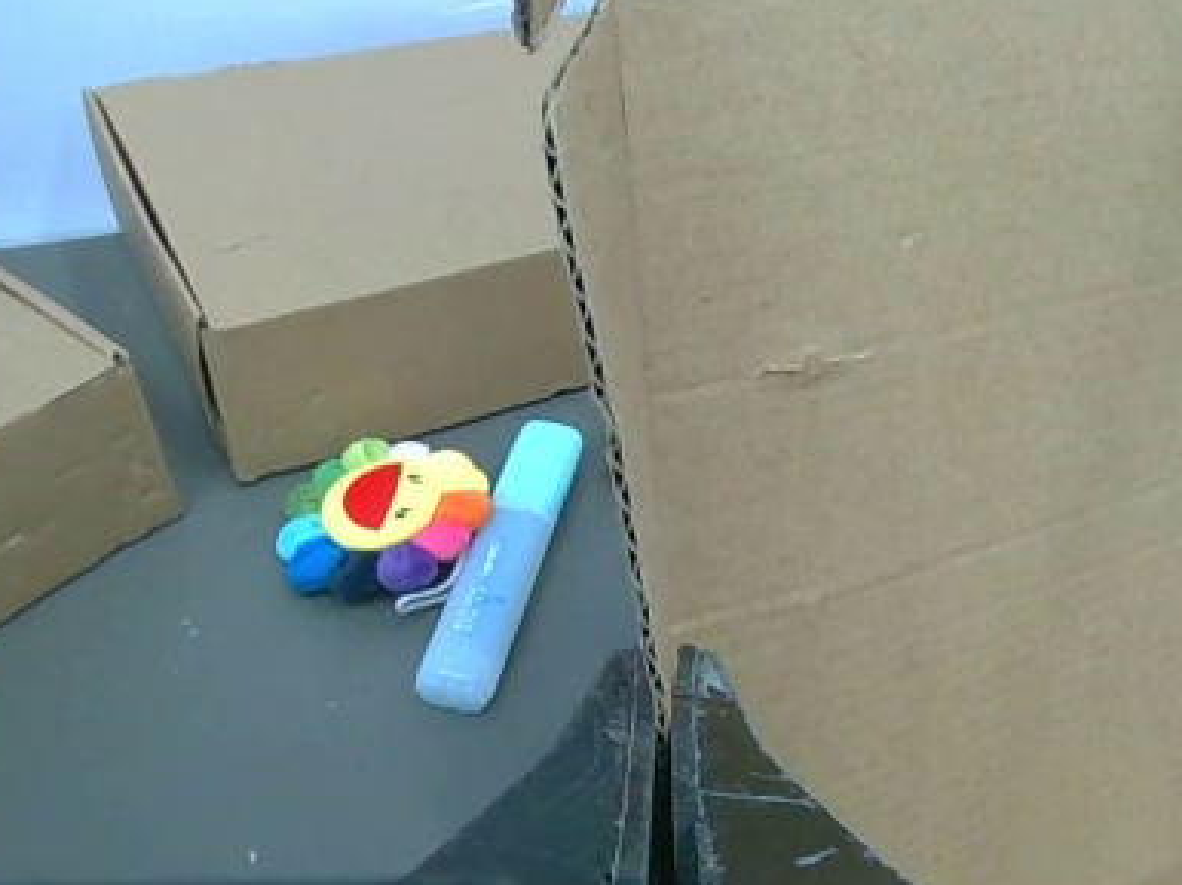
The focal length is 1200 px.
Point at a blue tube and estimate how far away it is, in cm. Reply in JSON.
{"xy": [463, 666], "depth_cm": 35.1}
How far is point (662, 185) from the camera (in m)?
0.144
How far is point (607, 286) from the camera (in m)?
0.142
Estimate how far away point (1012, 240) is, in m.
0.169
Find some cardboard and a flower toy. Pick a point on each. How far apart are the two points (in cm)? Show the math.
Cardboard: at (341, 218), depth ~ 42.9 cm
Flower toy: at (387, 519), depth ~ 38.4 cm
Difference in the image plane ~ 11.1 cm
Depth difference = 42.9 - 38.4 = 4.5 cm
Straight-line distance = sqrt(difference in the image plane**2 + depth difference**2) = sqrt(11.1**2 + 4.5**2) = 12.0 cm
